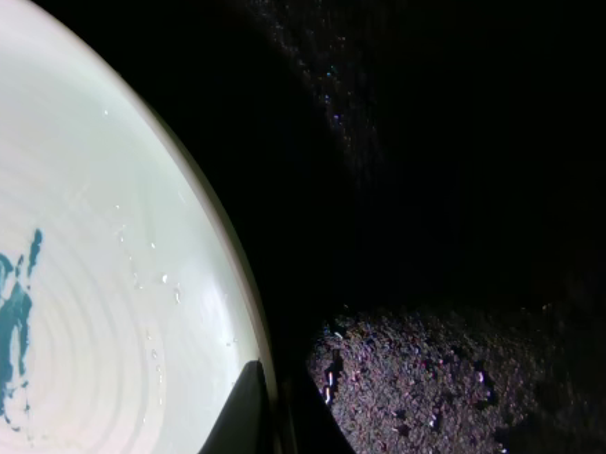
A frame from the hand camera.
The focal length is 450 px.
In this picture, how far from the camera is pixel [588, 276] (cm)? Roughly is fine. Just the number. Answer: 9
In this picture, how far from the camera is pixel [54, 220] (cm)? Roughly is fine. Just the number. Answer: 10
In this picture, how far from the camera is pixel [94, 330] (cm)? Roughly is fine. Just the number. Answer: 11
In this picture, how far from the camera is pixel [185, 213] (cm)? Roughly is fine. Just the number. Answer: 10
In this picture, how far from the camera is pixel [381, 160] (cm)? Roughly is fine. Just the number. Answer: 10
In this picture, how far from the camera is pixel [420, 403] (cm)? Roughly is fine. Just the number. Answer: 11
